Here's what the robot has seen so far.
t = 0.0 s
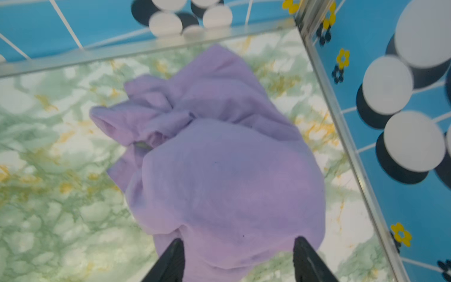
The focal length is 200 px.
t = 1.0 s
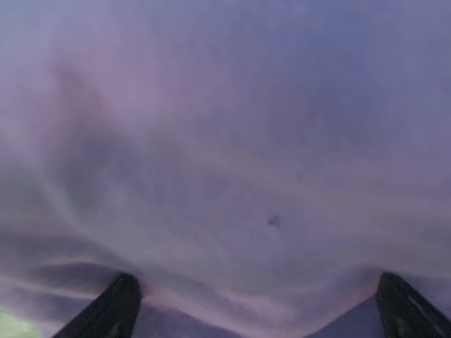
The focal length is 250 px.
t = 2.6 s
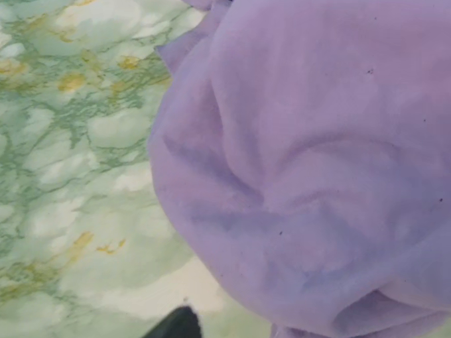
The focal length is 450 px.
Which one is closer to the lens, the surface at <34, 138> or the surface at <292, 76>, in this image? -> the surface at <292, 76>
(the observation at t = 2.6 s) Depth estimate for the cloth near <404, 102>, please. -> 17.6 centimetres
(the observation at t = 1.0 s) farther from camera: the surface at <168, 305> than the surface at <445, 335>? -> yep
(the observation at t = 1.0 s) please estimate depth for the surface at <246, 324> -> 11.3 centimetres
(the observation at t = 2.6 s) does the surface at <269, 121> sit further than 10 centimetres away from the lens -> yep
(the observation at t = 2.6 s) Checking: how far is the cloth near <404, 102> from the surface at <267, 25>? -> 6.5 centimetres
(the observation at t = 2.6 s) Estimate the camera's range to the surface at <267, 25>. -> 18.5 centimetres
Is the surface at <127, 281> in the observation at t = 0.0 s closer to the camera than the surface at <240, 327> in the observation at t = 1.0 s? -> nope
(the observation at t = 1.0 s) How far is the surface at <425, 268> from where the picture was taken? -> 9.3 centimetres
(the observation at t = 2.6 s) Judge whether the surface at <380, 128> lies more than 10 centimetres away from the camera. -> yep
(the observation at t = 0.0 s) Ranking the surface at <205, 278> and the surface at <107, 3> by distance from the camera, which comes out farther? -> the surface at <107, 3>
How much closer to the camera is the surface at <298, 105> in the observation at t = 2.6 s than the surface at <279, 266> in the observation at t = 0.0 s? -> 6.7 centimetres
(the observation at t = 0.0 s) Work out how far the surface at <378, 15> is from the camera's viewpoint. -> 26.1 centimetres
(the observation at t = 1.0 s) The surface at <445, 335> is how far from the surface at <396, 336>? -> 2.1 centimetres
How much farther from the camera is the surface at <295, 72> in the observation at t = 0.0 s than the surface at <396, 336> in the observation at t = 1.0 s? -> 24.3 centimetres
